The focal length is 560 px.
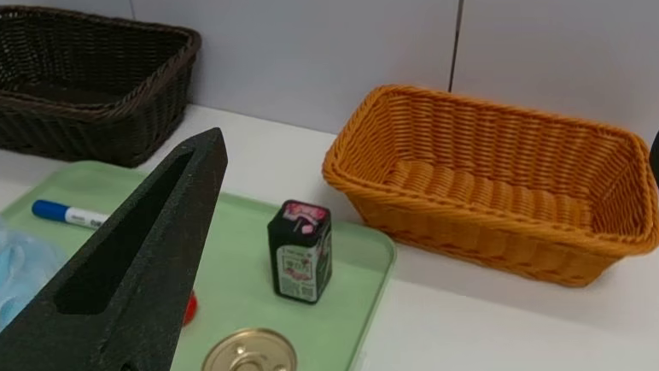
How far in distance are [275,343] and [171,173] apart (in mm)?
331

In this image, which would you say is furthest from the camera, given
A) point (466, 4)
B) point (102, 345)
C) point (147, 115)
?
point (147, 115)

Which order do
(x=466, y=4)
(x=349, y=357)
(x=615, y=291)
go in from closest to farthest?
1. (x=349, y=357)
2. (x=615, y=291)
3. (x=466, y=4)

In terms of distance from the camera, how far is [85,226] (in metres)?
0.564

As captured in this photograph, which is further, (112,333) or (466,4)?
(466,4)

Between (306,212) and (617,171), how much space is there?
1.062 ft

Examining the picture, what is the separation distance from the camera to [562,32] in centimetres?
52.0

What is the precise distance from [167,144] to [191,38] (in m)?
0.129

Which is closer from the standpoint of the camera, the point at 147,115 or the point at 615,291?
the point at 615,291

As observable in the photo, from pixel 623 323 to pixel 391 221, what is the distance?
22.3 centimetres

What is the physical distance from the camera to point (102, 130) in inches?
22.90

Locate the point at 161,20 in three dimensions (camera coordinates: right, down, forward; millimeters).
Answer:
(-203, -202, 697)

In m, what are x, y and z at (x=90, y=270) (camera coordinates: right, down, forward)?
(-0.034, 0.012, 0.083)

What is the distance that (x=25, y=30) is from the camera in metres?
0.745

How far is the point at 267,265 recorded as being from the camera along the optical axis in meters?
0.521

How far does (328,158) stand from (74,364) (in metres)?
0.444

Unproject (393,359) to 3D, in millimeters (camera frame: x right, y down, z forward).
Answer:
(52, 138, 441)

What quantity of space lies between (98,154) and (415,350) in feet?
1.304

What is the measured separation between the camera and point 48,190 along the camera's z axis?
0.611m

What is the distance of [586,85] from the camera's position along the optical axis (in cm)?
54.2

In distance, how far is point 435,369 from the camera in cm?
43.1

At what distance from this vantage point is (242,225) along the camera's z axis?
56.4 centimetres

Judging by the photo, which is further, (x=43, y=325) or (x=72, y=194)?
(x=72, y=194)
